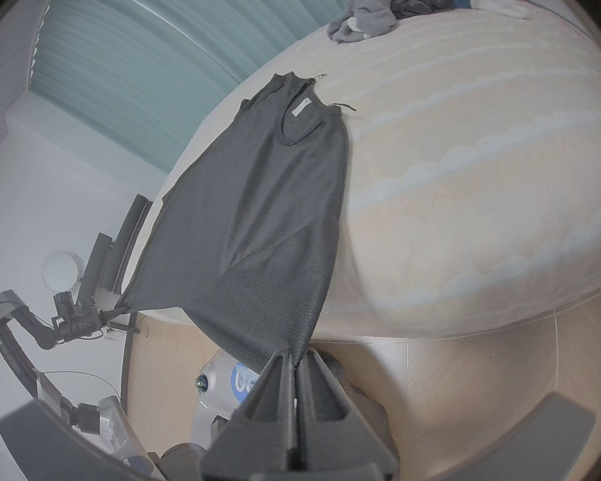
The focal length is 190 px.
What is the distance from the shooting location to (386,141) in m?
0.13

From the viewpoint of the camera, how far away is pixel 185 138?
1721 millimetres

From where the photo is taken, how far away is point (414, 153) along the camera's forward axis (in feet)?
0.38

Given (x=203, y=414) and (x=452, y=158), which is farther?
(x=203, y=414)

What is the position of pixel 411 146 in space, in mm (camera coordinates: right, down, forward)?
(82, -70, 119)

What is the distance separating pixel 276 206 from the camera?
0.548 ft

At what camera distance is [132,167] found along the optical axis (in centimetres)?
168.9

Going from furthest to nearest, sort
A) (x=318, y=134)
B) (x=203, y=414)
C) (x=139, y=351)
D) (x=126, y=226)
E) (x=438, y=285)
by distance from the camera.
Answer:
(x=126, y=226)
(x=139, y=351)
(x=203, y=414)
(x=318, y=134)
(x=438, y=285)

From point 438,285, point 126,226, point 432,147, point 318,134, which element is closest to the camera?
point 438,285

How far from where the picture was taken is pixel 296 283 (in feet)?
0.38

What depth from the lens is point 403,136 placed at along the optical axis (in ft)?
0.41

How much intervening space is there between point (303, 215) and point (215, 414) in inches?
18.10

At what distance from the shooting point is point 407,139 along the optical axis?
0.403 ft

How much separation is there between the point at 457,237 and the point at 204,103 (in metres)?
2.08

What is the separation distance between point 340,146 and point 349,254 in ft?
0.33

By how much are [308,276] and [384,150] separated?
11.1 cm

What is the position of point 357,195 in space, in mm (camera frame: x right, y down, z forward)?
(41, -32, 128)

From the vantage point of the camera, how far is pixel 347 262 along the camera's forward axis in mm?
115

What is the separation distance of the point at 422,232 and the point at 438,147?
67 millimetres

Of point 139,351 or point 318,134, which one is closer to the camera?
point 318,134

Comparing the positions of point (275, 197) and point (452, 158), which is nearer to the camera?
point (452, 158)

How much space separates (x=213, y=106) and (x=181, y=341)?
77.34 inches

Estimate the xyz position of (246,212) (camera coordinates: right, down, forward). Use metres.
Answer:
(-0.057, -0.030, 0.191)
